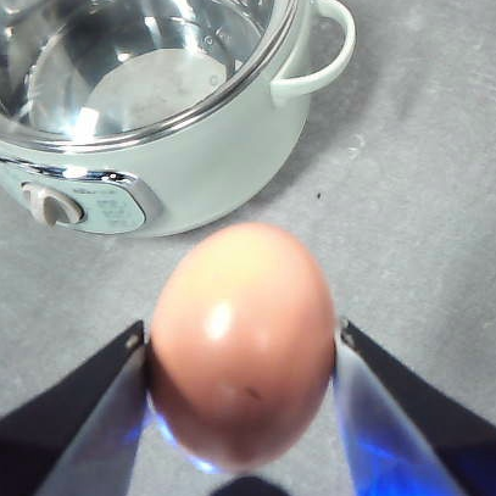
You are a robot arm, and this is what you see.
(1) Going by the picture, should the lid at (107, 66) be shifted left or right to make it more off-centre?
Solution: left
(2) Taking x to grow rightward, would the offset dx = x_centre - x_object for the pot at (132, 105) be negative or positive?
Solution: positive
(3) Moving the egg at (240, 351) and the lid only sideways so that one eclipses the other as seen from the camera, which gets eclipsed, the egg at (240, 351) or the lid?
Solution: the lid
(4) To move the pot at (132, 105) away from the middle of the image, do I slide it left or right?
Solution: left
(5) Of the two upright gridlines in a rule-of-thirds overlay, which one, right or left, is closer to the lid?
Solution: left
